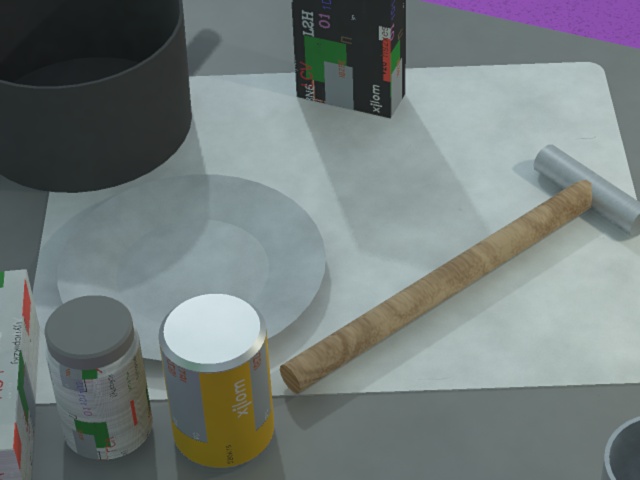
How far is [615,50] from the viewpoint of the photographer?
1452 millimetres

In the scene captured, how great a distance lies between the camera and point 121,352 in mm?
1046

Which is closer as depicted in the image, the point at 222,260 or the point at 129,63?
the point at 222,260

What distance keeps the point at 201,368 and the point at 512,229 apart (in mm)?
328

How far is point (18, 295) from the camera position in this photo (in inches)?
45.00

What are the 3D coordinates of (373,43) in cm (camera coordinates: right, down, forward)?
(4.6, -17.1, 133.5)

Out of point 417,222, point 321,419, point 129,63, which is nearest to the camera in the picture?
point 321,419

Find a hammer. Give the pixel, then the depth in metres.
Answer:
(470, 265), 1.211 metres

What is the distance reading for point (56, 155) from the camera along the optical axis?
1296 mm

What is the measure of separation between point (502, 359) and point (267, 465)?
0.201 m

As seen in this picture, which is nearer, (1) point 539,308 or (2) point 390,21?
(1) point 539,308

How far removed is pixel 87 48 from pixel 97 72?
2.8 cm

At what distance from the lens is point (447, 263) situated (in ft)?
3.977

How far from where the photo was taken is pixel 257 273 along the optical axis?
1.240 m

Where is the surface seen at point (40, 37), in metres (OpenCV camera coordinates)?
(-0.261, -0.189, 1.433)

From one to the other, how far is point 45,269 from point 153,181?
0.405 ft

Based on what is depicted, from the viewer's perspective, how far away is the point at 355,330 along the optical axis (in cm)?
116.0

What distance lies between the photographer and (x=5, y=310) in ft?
3.714

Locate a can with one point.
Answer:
(217,379)
